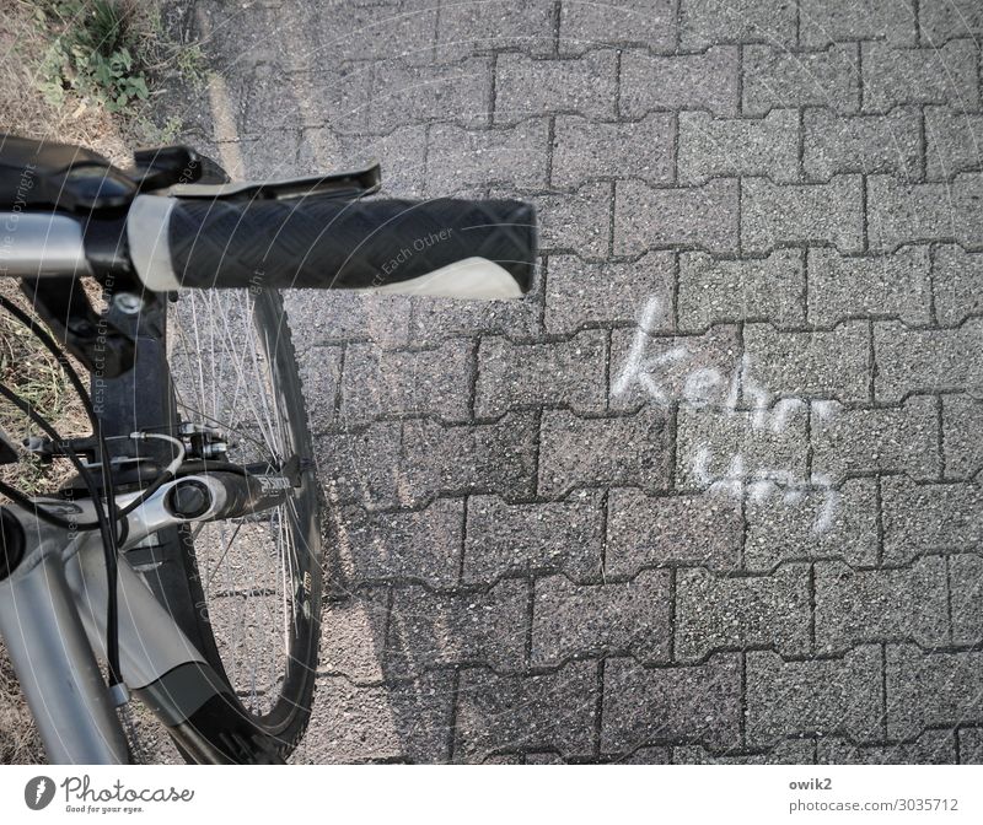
Q: Is the interlocking paver located at (601, 619) nearer than 4 m to the camera or not? (Y/N)
A: Y
Q: What's the depth to the grey paving stone located at (380, 721) (meters)? A rough figure will do. Tell me briefly.
A: I'd estimate 2.2 m.
Q: Distance of the interlocking paver located at (601, 619) relative to point (920, 324) (meters)? A rough figure will do. Tell me briefly.
A: Somewhere around 0.6 m.
Q: Need depth of point (920, 324) from the camera. (Unit: meters) A rough figure will do. Tell me briefly.
A: About 2.2 m.
Q: Please verify whether the lens is less than 0.88 m from point (929, 343). (Y/N)
A: N
